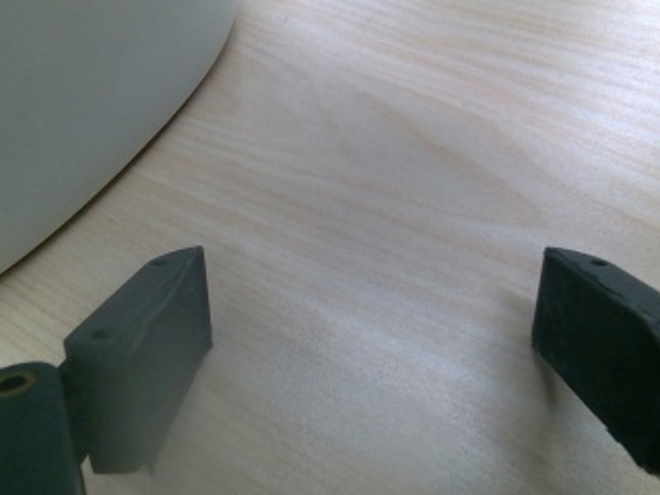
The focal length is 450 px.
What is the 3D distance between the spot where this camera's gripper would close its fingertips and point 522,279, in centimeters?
4.2

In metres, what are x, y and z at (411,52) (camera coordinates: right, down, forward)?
(0.030, -0.072, 0.165)

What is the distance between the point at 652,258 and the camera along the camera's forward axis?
0.389 feet

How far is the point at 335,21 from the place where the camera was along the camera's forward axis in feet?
0.546

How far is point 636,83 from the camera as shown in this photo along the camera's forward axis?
0.149 meters

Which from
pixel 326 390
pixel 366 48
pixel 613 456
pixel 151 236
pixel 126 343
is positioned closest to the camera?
pixel 126 343

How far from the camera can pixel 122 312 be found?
0.235ft

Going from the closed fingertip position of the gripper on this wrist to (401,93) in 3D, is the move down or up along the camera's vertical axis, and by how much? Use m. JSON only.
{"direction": "up", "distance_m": 0.058}

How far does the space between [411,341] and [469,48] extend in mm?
109

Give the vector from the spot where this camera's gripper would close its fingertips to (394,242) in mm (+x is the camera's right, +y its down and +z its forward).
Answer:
(8, -8, 10)

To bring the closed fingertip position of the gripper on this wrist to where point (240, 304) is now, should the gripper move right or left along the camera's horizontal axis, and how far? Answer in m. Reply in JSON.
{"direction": "left", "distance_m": 0.034}

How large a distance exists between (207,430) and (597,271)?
0.297 ft

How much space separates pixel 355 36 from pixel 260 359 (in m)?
0.119

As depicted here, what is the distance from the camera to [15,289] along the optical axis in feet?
0.433

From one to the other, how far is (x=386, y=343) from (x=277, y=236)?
0.043m

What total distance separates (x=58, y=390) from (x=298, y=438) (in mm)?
61

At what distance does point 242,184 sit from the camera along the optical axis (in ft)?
0.439

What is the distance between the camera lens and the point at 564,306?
0.276ft

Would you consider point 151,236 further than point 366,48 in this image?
No

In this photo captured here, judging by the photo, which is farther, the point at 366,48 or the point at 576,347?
the point at 366,48

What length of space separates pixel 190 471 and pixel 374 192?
8.5 centimetres

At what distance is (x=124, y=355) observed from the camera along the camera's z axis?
2.47 inches

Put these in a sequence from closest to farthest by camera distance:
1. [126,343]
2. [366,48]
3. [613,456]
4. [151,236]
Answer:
[126,343] < [613,456] < [151,236] < [366,48]

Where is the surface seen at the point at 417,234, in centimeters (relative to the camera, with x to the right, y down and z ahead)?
(2.4, -0.4, 12.3)

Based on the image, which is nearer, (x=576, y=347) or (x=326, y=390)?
(x=576, y=347)

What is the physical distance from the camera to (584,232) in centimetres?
12.3

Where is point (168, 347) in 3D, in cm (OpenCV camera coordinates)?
(-2.8, 1.7, 7.7)
